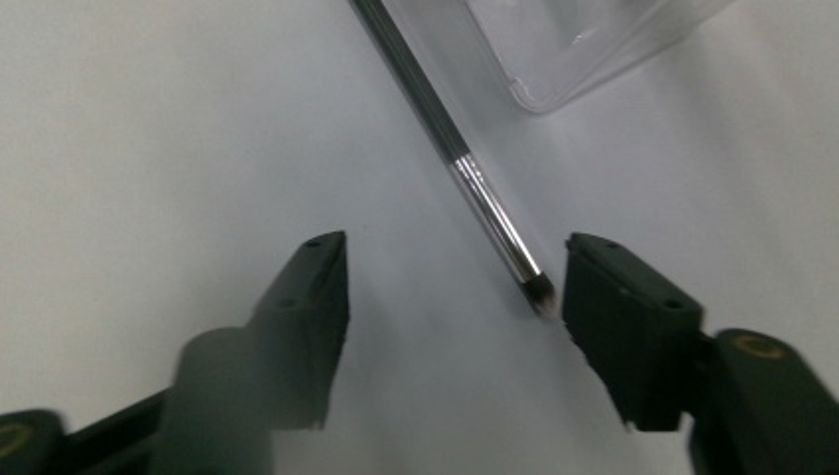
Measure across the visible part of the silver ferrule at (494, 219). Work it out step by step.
Physical span ≈ 4.2 cm
Edge pixels: (459, 159), (529, 278)
Span in the image = √((529 − 459)² + (278 − 159)²) = 138 px
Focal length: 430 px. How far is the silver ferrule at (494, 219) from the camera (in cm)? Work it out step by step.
Distance = focal length × physical span ÷ span in the image = 430 × 4.2 ÷ 138 = 13.1 cm
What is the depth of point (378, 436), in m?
0.133
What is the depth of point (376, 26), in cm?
12.8
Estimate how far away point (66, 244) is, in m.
0.134
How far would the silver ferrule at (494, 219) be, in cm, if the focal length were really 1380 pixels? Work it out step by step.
Distance = focal length × physical span ÷ span in the image = 1380 × 4.2 ÷ 138 = 42.0 cm
